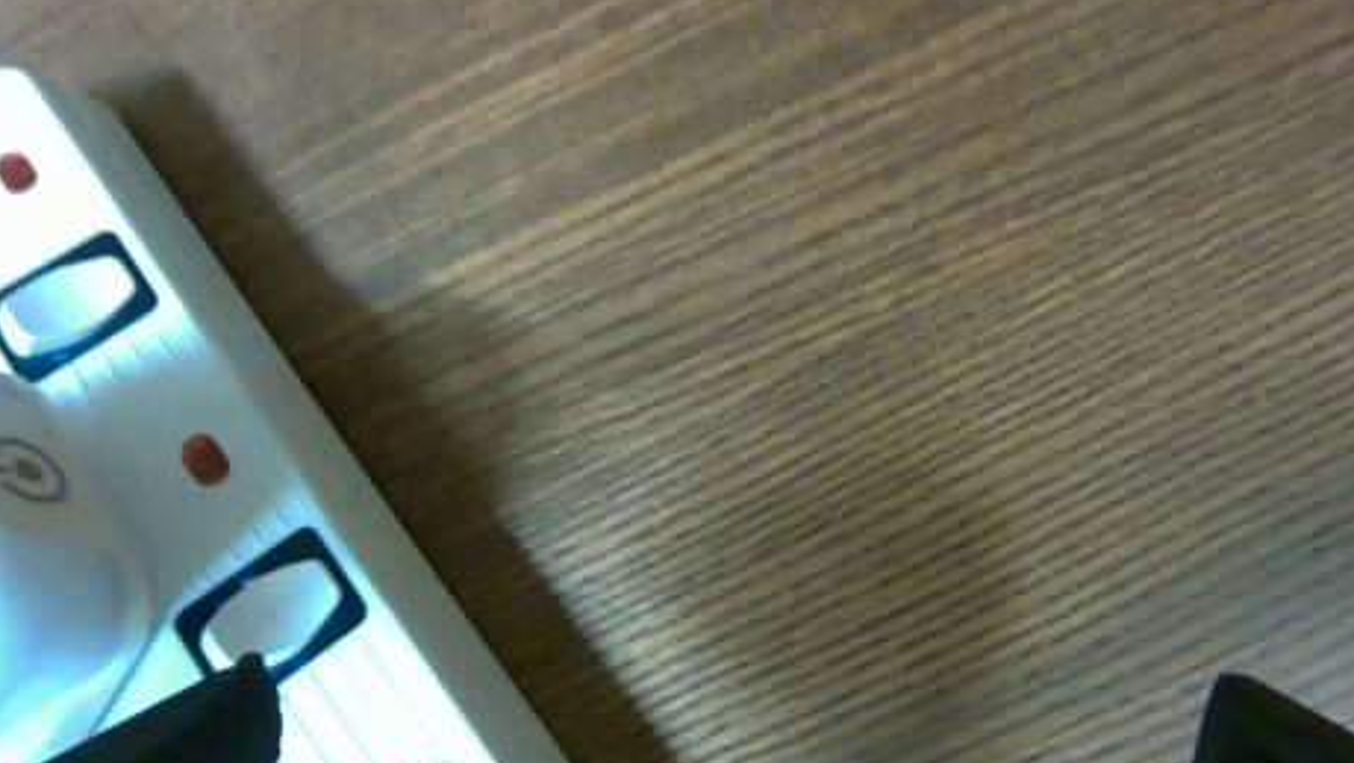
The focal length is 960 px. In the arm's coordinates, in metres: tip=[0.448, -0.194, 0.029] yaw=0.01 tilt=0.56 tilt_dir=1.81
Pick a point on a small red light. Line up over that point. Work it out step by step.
Small red light: pixel (13, 166)
Spot straight below the gripper: (778, 650)
Error right in the image ≈ -0.110 m
Error up in the image ≈ 0.068 m
Image right, in the arm's axes = (cos(yaw), sin(yaw)) = (cos(0.01), sin(0.01)) = (1.000, 0.010)
Image up, in the arm's axes = (-sin(yaw), cos(yaw)) = (-0.010, 1.000)
Move = error right * image right + error up * image up = -0.110 * (1.000, 0.010) + 0.068 * (-0.010, 1.000) = (-0.111, 0.067) m
New position = tip + move = (0.448, -0.194) + (-0.111, 0.067) = (0.337, -0.127) m
Distance to move = sqrt((-0.111)^2 + 0.067^2) = 0.130 m
Lined up before moving (within 0.02 m)? 0.130 >= 0.02, so no
